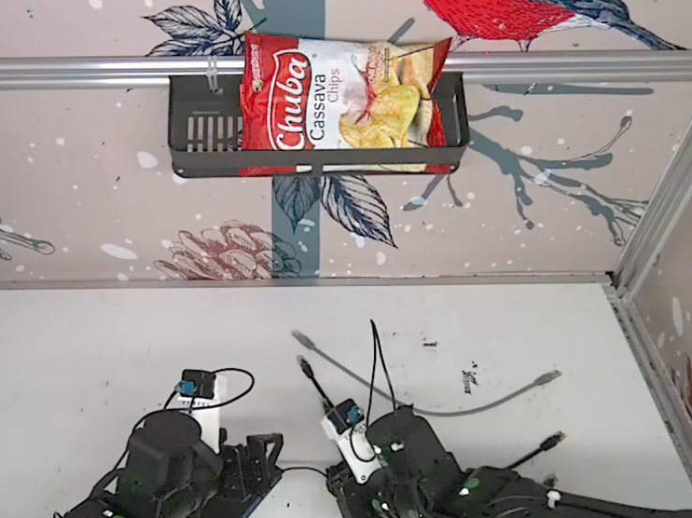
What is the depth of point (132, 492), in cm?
65.2
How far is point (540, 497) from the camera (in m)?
0.603
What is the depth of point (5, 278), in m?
1.284
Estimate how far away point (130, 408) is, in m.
1.069
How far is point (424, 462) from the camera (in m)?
0.688
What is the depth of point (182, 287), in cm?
129.6
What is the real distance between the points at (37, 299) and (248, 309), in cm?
39.2
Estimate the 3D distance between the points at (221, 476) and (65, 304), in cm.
62.1
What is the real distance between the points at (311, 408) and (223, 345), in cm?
19.8
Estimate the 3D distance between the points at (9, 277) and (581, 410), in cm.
103.1
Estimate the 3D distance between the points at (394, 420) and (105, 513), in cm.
30.7
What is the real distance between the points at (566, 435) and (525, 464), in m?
0.086
